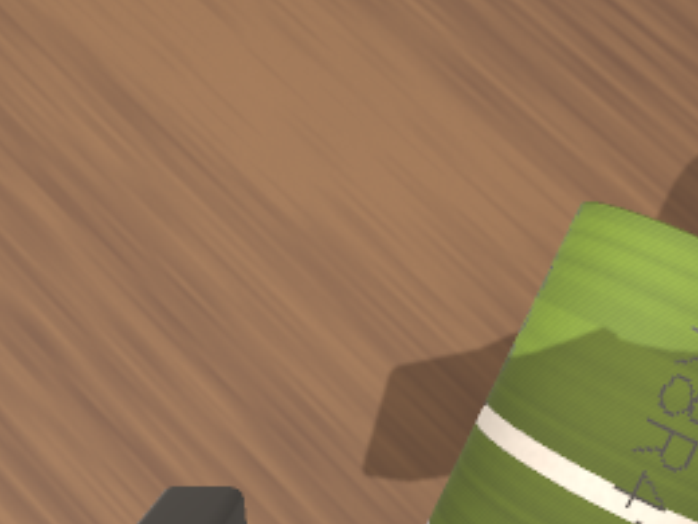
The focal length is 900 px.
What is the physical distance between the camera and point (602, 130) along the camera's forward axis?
0.380 ft

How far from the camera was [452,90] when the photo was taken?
0.124 metres

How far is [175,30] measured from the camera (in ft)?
0.463

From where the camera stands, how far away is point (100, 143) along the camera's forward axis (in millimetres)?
144
